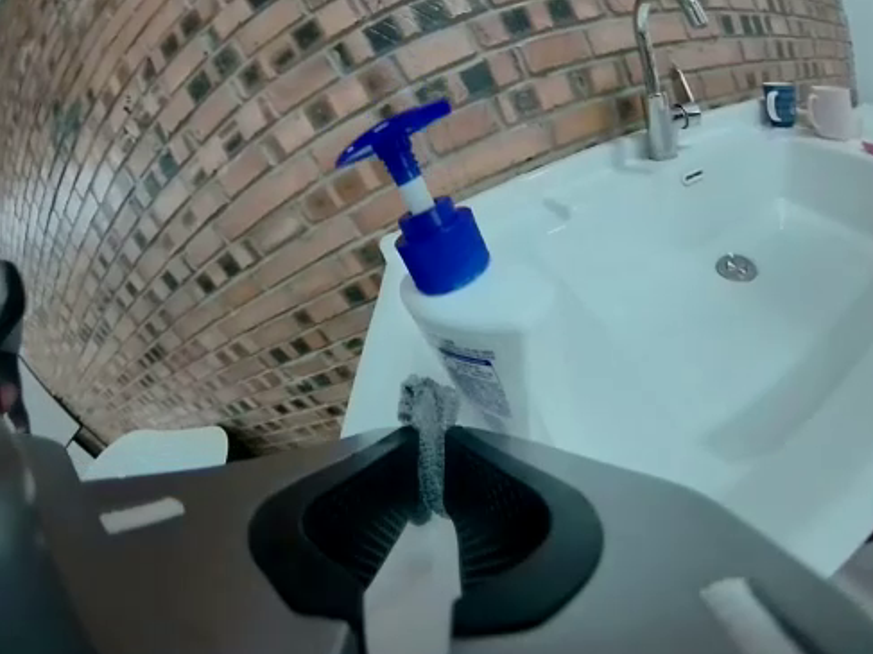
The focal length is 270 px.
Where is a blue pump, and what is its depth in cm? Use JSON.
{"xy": [443, 248], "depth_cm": 8.6}
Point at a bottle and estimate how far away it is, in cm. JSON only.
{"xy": [483, 309], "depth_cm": 8.4}
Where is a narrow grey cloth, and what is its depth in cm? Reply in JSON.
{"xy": [427, 407], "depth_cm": 10.6}
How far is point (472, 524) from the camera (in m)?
0.08
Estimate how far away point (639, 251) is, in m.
0.26
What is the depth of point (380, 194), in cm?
42.6
